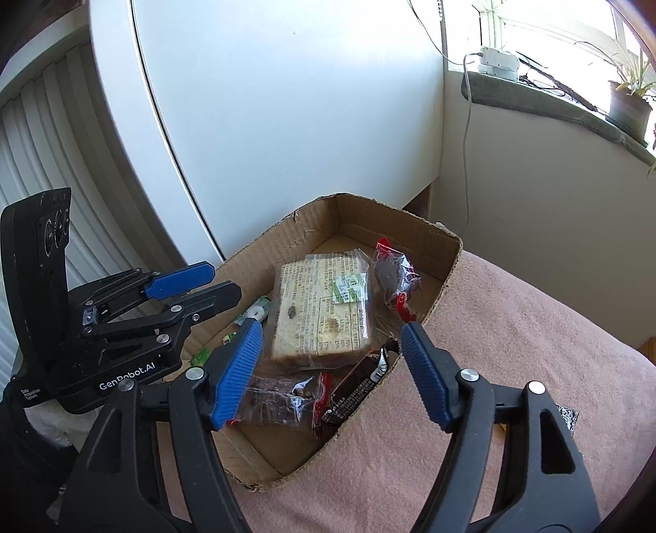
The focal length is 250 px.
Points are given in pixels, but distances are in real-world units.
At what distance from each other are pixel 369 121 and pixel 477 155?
0.35 metres

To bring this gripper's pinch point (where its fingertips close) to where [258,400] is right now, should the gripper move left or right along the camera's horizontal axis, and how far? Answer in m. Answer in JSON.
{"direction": "left", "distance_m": 0.052}

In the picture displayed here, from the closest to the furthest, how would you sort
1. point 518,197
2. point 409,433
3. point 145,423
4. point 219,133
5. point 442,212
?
point 145,423, point 409,433, point 219,133, point 518,197, point 442,212

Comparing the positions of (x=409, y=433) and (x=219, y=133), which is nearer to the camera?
(x=409, y=433)

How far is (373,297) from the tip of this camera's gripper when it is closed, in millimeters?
90

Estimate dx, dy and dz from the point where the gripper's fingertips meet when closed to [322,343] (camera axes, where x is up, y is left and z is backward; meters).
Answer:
(-0.027, 0.006, -0.053)

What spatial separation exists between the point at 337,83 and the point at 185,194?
24.1 centimetres

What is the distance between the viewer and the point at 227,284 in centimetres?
15.3

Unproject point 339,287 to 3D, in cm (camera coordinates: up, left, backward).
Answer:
(-2.5, -0.9, -21.6)

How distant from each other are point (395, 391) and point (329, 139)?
312 mm

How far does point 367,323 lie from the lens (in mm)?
191

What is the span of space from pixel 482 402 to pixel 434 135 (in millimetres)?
635

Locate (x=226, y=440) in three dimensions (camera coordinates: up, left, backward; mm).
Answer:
(-134, 75, -139)

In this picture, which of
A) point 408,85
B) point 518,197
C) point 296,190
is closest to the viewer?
point 296,190

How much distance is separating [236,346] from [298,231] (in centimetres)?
20.1

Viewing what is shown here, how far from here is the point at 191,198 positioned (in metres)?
0.22

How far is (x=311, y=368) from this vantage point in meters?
0.18

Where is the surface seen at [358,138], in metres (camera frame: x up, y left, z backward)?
(0.187, -0.046, -0.362)

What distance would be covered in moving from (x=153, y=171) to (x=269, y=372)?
7.82 inches

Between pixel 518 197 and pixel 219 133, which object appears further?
pixel 518 197

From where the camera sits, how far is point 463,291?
0.24 m

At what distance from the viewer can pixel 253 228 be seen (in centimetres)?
29.9

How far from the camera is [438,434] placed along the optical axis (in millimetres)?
148

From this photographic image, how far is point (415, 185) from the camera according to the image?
1.884 feet

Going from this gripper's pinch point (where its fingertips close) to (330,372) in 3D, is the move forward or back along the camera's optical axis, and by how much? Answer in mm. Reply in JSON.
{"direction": "forward", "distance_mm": 58}

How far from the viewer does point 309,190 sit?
340 mm

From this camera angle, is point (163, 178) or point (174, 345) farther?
point (163, 178)
